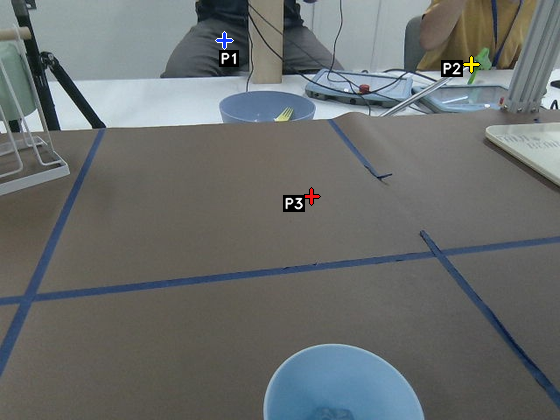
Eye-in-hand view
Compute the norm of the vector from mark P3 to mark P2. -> ~39.3 inches.
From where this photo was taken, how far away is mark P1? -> ~56.8 inches.
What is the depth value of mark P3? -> ~20.6 inches.
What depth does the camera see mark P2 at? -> ~48.9 inches.
